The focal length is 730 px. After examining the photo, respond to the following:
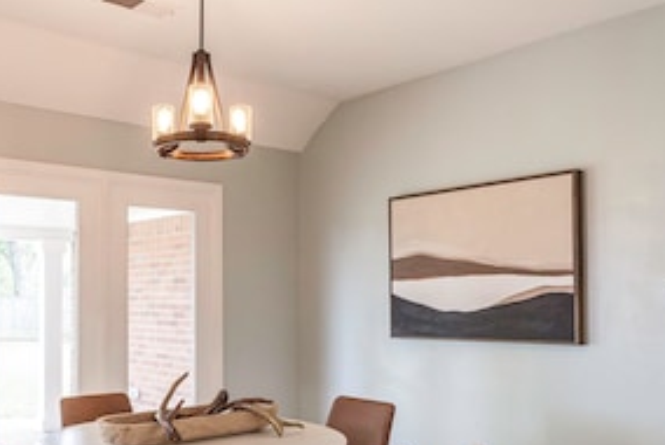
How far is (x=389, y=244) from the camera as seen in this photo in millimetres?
4690

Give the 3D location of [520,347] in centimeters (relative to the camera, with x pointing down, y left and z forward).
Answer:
(68, -98, 408)

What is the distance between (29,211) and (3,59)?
2.65ft

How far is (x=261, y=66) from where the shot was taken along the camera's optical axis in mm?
4352

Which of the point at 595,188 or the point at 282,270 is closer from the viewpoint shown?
the point at 595,188

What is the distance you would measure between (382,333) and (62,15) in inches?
104

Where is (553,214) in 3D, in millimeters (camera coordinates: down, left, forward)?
(-23, -1091, 3973)

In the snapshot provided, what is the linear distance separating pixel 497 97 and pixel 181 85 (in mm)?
1789

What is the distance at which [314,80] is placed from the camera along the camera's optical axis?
4637 millimetres

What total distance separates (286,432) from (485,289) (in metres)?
1.83

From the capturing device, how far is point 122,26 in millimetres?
3640

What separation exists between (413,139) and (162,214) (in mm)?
1614

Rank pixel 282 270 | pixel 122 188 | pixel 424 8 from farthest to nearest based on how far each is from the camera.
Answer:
pixel 282 270
pixel 122 188
pixel 424 8

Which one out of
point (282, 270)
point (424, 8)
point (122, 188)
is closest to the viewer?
point (424, 8)

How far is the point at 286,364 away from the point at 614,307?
7.31 feet

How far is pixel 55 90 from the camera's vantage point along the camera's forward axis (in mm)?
3918

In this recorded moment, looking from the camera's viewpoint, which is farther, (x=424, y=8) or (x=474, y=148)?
(x=474, y=148)

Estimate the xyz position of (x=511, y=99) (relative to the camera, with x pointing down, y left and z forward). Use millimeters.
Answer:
(-640, -925, 4236)

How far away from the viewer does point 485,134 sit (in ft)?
14.2

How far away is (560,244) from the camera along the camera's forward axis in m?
3.94

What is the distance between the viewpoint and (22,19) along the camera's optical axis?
3.49m

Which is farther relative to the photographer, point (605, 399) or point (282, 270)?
point (282, 270)

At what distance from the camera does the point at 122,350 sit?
164 inches
